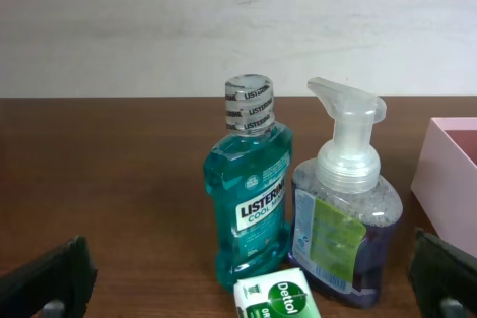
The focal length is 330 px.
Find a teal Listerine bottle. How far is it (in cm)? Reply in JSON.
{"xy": [249, 196], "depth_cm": 22.5}
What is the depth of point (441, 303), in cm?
8.2
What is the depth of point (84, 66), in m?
0.616
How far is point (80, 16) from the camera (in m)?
0.571
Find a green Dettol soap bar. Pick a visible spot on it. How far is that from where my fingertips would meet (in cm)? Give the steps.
Where the fingertips would meet: pixel (251, 252), depth ≈ 9.5 cm
Green Dettol soap bar: pixel (279, 298), depth ≈ 23.6 cm
Forward = object depth - fingertip depth = 23.6 - 9.5 = 14.1 cm
Right of the fingertips ≈ 1.9 cm
Down from the fingertips ≈ 8.2 cm
Straight-line distance = sqrt(forward^2 + right^2 + down^2) = sqrt(14.1^2 + 1.9^2 + 8.2^2) = 16.4 cm
